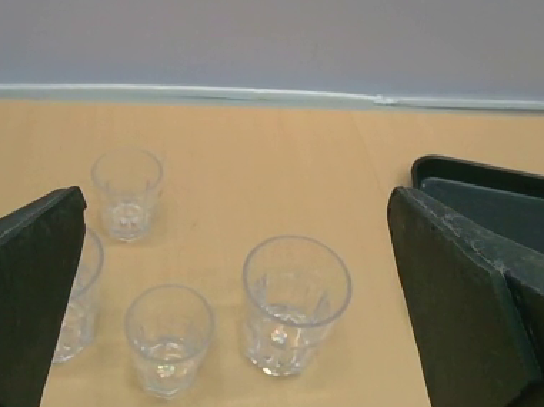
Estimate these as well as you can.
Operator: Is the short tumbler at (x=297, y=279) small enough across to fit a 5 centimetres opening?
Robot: No
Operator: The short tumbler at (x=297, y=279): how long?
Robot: I'd guess 11.0 centimetres.
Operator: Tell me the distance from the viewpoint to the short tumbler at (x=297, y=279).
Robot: I'd say 47.3 centimetres.
